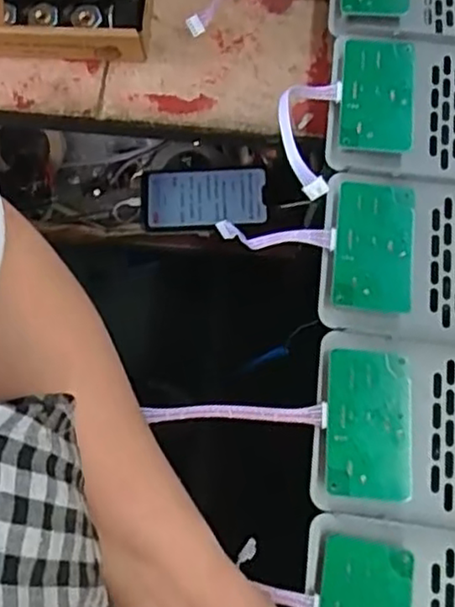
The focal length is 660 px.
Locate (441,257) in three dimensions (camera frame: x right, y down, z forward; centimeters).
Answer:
(13.2, -3.0, 41.4)

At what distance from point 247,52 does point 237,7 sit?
0.040 metres

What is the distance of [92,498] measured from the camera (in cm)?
29.8

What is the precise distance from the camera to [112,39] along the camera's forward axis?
0.447 metres

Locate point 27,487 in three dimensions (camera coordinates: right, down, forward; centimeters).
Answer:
(-6.3, 5.6, 21.4)

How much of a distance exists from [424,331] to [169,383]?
33.39 inches

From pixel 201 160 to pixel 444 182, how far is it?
1.522 ft

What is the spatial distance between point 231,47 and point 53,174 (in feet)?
1.509

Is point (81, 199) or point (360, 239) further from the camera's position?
point (81, 199)

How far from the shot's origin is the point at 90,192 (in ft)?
2.940

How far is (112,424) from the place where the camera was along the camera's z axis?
30.0cm

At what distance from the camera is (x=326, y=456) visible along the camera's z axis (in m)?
0.388

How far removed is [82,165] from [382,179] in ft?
1.866

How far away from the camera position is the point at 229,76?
1.564 ft

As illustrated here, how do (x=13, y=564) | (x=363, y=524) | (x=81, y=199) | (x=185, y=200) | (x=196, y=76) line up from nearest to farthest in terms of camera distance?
(x=13, y=564) → (x=363, y=524) → (x=196, y=76) → (x=185, y=200) → (x=81, y=199)

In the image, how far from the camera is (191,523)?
31.6cm

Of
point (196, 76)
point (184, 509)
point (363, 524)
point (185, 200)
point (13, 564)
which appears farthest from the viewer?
point (185, 200)

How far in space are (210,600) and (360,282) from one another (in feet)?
0.615

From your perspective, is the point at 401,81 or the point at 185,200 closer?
the point at 401,81

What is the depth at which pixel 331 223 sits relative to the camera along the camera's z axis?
408 millimetres

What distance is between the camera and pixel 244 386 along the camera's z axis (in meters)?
1.162

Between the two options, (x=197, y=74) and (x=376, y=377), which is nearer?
(x=376, y=377)

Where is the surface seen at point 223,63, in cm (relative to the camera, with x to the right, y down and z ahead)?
(-0.3, -18.1, 47.6)
